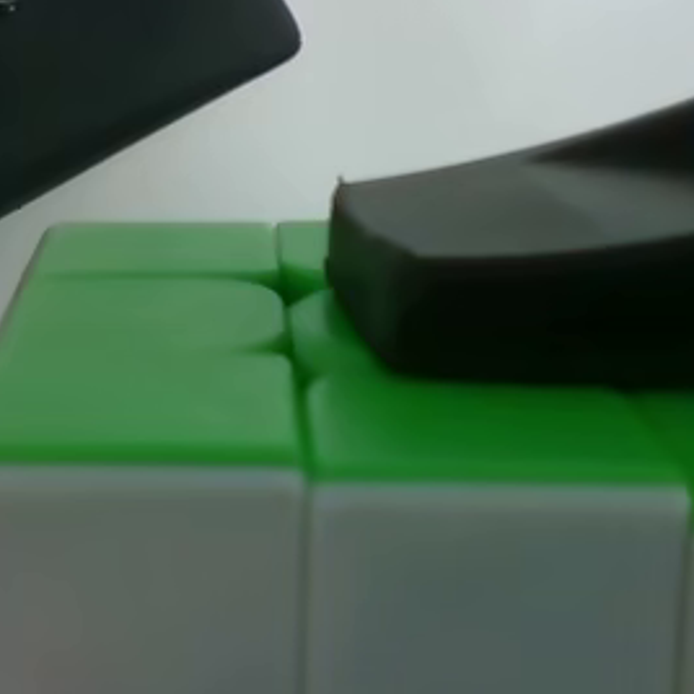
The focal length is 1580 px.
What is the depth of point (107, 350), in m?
0.089
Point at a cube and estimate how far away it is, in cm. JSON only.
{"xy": [495, 526], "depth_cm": 7.5}
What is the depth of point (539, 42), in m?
0.561
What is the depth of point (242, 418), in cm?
7.9
